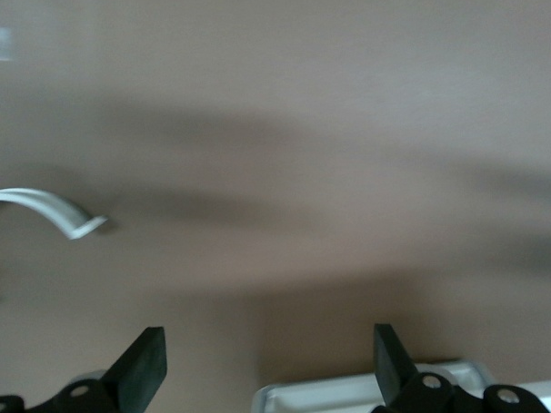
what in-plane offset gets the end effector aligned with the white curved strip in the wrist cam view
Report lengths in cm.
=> 22 to the left, 2 up
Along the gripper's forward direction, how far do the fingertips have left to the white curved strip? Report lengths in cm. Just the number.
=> 21
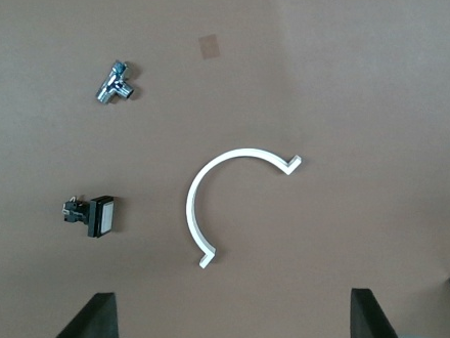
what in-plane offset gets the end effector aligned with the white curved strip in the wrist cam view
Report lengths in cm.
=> 4 to the right, 1 up
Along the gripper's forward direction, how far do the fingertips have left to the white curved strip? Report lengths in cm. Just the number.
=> 37
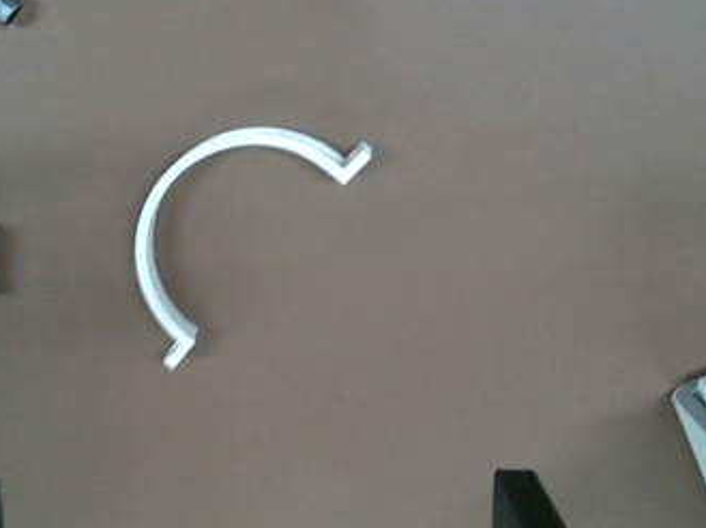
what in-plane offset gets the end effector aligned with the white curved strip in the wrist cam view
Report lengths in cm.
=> 2 to the right, 5 up
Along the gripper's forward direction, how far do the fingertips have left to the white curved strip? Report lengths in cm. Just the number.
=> 38
